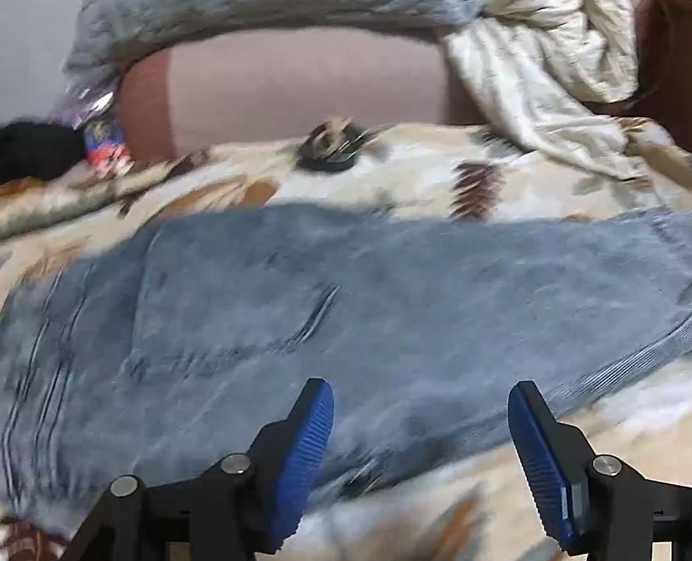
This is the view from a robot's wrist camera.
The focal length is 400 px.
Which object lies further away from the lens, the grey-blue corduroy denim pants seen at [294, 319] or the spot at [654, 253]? the spot at [654, 253]
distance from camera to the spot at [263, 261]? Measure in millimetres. 281 mm
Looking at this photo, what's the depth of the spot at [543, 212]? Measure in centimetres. 36.0 cm
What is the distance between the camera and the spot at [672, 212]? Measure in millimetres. 323 mm
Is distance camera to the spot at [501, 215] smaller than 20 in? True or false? true
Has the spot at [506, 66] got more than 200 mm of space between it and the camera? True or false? true
